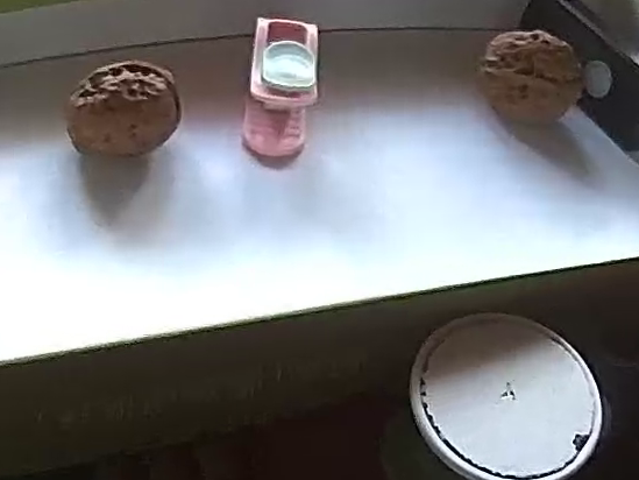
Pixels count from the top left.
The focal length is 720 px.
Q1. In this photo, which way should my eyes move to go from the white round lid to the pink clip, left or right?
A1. left

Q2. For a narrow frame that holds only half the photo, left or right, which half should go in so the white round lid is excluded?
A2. left

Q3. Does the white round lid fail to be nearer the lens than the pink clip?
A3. no

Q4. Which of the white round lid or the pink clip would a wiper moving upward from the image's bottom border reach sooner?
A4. the white round lid

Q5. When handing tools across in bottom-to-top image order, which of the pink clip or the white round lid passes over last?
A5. the pink clip

